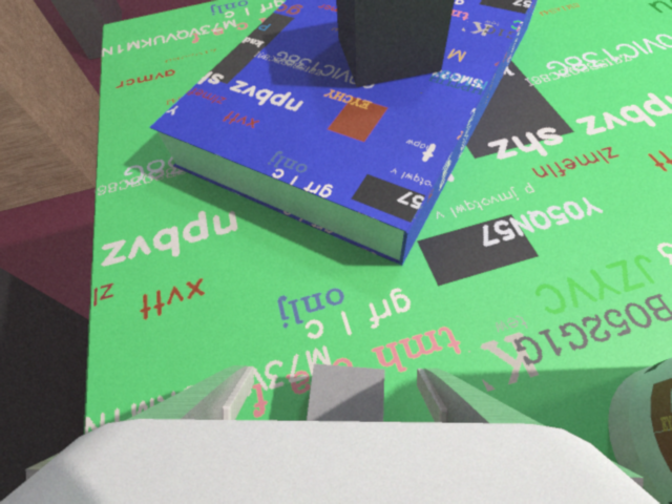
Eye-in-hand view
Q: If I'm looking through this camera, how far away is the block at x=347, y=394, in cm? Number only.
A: 15.5
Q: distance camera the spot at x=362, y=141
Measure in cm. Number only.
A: 20.9
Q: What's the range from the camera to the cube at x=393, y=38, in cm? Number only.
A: 20.9
